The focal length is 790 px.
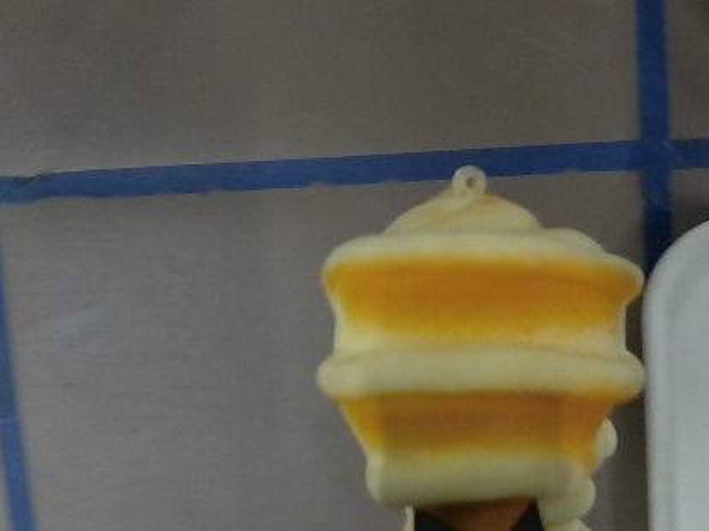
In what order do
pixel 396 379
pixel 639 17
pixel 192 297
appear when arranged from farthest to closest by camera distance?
pixel 192 297 → pixel 639 17 → pixel 396 379

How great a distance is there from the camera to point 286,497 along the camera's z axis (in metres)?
0.295

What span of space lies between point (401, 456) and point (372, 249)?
34 millimetres

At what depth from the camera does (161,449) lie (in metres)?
0.299

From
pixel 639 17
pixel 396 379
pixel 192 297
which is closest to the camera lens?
pixel 396 379

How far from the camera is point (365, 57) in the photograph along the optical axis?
0.878 feet

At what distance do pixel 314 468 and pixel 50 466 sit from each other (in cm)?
9.9

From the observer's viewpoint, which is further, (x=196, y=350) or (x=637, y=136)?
(x=196, y=350)

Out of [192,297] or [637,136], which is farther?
[192,297]

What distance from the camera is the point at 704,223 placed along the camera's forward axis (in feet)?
0.817

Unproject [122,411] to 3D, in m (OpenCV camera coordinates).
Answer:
(-0.084, 0.053, 0.299)

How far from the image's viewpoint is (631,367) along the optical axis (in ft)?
0.422

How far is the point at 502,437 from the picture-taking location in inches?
4.96

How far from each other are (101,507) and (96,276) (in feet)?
0.286

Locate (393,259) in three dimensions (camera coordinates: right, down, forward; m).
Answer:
(0.006, -0.001, 0.130)

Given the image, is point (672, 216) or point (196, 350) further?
point (196, 350)

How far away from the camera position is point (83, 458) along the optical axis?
0.997 feet

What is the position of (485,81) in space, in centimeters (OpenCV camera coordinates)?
(4.4, -6.2, 26.3)

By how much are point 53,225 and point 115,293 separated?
0.033 meters

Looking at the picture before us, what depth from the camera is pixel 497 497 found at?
0.127 meters

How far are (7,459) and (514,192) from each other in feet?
0.693

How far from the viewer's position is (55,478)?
30.6cm
